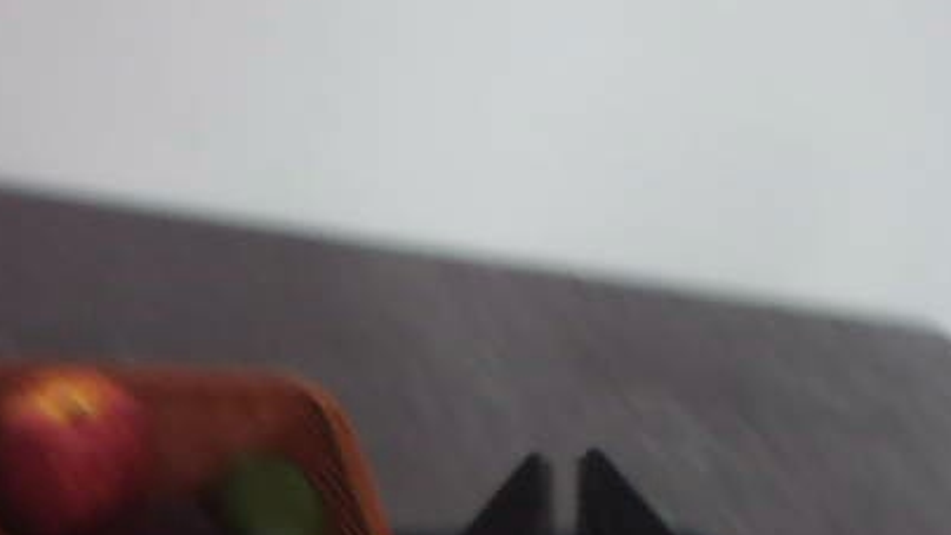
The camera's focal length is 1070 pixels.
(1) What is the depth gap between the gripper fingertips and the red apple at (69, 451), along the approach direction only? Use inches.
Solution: 11.9 inches or so.
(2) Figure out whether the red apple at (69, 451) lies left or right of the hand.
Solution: Left, as far as I can tell.
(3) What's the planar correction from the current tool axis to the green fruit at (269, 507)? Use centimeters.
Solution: It's 14.0 centimeters to the left and 22.7 centimeters down in the gripper's frame.
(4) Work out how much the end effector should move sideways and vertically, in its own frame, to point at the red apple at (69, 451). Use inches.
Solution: Aligning the claw with the red apple at (69, 451) in the gripper frame takes 8.6 inches to the left and 7.3 inches down.
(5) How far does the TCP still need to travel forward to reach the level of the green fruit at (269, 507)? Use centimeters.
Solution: The green fruit at (269, 507) is 31.9 centimeters ahead.
